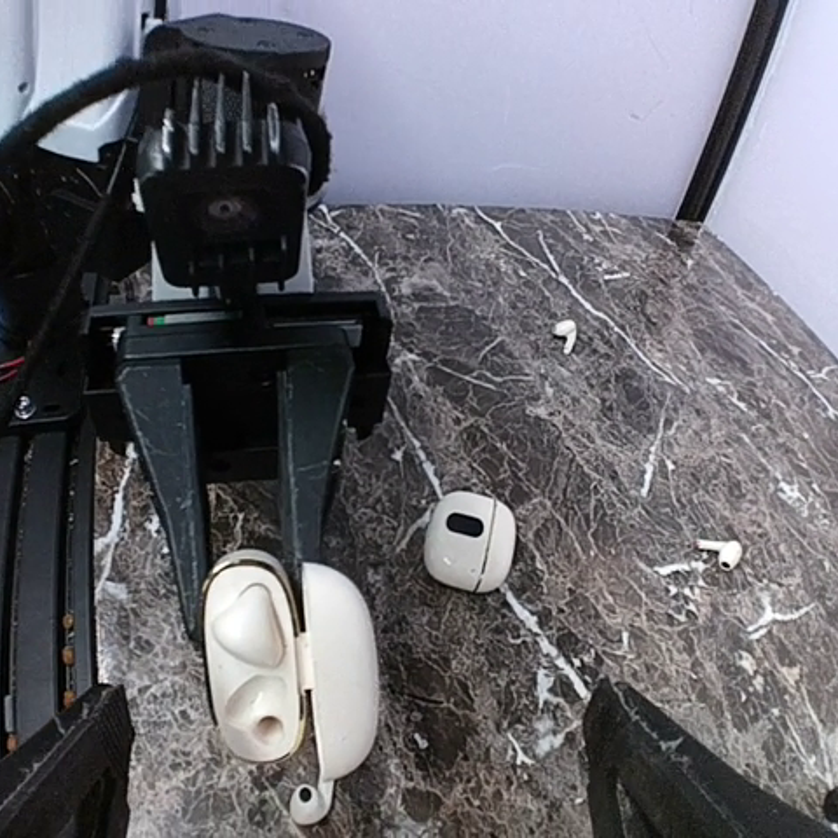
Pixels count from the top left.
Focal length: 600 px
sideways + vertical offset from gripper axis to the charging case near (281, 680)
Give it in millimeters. Left 18 millimetres / down 24 millimetres
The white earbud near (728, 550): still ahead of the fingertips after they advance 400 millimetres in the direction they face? No
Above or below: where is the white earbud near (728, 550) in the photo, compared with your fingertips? Above
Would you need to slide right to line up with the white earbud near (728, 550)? Yes
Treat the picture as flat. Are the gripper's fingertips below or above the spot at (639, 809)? Above
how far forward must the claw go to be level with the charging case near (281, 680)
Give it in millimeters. Roughly 30 millimetres
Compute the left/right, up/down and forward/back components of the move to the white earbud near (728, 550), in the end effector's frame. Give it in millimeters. Right 223 millimetres / down 116 millimetres / forward 182 millimetres
